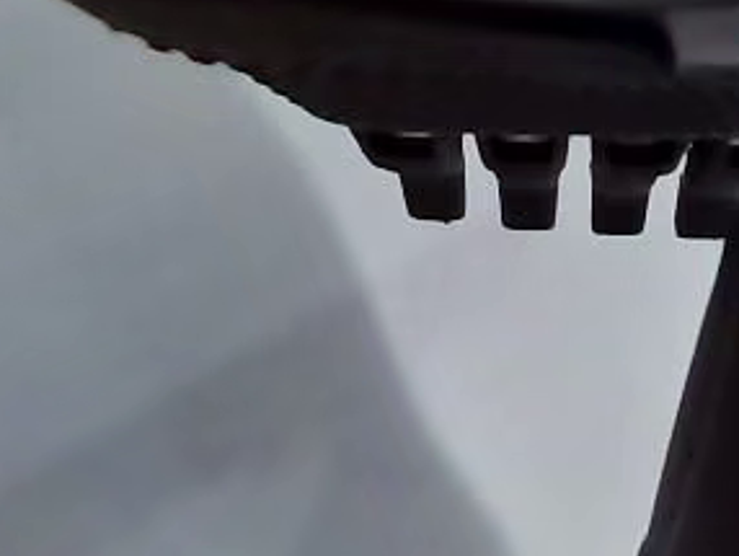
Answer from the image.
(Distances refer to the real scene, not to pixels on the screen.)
distance the spot at (213, 37) to the spot at (303, 81)	17 mm
dist the spot at (556, 130) to the spot at (724, 117)	16 mm
farther target (the spot at (303, 81), the spot at (724, 117))	The spot at (303, 81)
lens-to-spot at (213, 37) distance	57 mm
depth at the spot at (670, 117)	55 mm
the spot at (257, 45) distance from lens	57 mm
the spot at (334, 29) z distance from camera	52 mm
